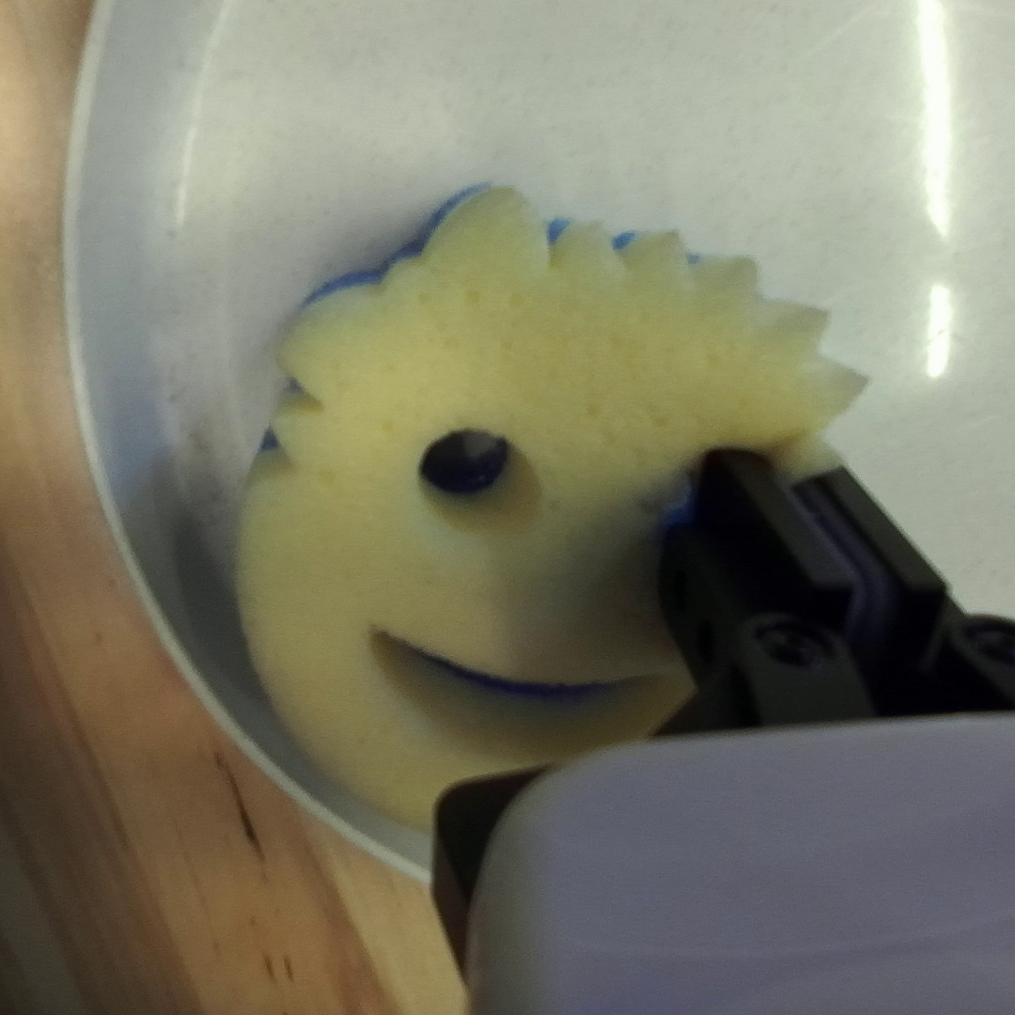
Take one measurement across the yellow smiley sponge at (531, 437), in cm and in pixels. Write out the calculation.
Real size ~ 9.9 cm
Edge pixels: (332, 775), (652, 234)
Apparent size = sqrt((652 - 332)**2 + (775 - 234)**2) = 629 px
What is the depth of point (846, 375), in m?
0.141
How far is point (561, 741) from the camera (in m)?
0.166
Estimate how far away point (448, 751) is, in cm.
16.6
